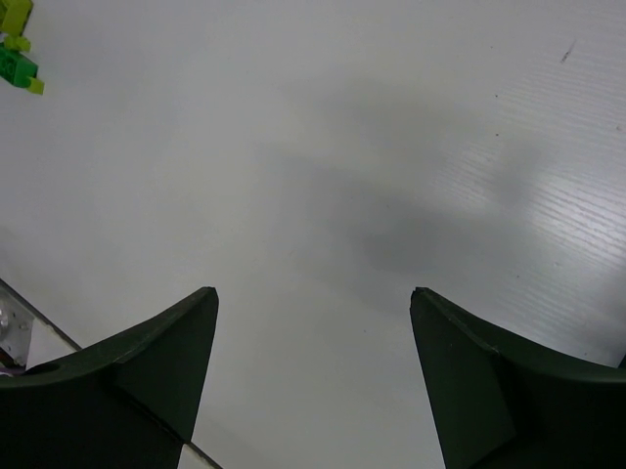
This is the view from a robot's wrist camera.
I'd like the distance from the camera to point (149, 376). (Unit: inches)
Point (149, 376) sits about 3.5 inches away.

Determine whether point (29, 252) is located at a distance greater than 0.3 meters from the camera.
yes

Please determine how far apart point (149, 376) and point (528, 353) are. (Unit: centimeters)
Best guess: 8.5 centimeters.

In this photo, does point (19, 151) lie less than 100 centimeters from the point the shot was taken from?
yes

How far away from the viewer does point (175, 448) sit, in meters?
Roughly 0.105 meters.

